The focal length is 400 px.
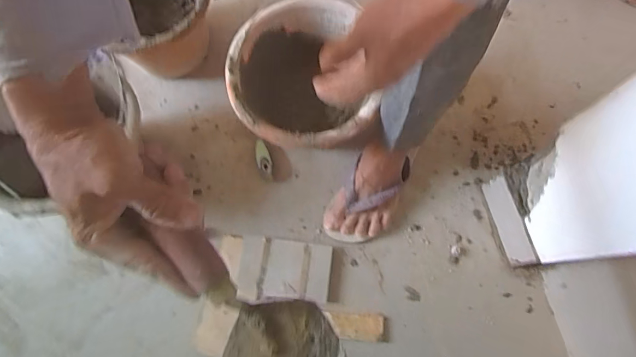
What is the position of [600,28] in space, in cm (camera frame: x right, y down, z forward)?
(55.9, -29.7, 78.5)

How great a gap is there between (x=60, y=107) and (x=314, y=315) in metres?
0.23

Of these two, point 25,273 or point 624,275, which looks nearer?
point 624,275

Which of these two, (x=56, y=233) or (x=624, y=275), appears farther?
(x=56, y=233)

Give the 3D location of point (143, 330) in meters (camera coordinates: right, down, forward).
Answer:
(-0.289, 0.252, 0.656)

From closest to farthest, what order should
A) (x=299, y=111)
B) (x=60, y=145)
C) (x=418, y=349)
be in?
1. (x=60, y=145)
2. (x=418, y=349)
3. (x=299, y=111)

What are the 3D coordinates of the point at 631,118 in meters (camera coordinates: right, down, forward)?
(0.280, -0.054, 0.353)

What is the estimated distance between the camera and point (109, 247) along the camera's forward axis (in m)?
0.27

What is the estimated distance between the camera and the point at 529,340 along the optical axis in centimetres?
65.0

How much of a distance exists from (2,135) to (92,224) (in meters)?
0.49

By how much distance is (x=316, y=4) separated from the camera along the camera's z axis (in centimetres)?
64.8

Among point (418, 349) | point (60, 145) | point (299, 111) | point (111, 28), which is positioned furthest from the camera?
point (299, 111)

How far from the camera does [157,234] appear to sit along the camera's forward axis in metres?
0.27

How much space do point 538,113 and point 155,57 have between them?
2.448 feet

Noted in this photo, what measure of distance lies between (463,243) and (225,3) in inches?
26.23

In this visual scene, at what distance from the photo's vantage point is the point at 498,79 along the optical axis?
0.78 m

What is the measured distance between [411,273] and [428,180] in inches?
6.61

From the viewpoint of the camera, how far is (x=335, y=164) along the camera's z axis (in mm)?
733

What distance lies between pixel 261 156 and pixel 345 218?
187mm

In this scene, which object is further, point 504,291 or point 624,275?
point 504,291

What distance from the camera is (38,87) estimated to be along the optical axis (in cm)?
24.4

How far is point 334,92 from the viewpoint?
0.38 metres

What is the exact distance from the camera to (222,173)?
0.73m
